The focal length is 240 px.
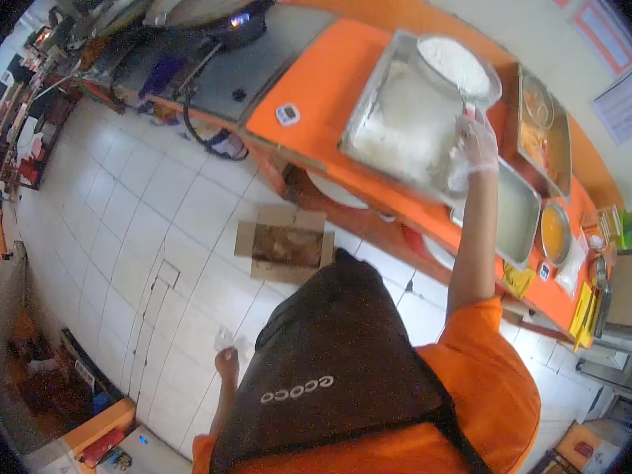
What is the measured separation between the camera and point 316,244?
124.5 centimetres

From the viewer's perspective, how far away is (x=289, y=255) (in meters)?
1.23

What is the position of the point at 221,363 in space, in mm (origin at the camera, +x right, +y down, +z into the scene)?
(-272, 366, 594)

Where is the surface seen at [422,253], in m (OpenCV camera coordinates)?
(0.663, 0.104, 1.416)

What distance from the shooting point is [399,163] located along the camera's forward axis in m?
0.64

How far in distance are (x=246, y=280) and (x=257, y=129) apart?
105.1cm

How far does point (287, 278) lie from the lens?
1.23 meters

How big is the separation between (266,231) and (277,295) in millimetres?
465

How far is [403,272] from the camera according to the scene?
1.50m

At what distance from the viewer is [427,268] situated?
1465 millimetres

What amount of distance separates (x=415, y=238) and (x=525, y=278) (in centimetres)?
80.1

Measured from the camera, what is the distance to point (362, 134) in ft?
2.08

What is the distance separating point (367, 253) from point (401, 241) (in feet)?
0.76

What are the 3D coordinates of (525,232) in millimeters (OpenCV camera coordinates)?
(679, -14, 566)

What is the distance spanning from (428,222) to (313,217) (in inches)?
30.20

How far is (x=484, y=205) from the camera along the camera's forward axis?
314 millimetres

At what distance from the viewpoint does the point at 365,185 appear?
635mm
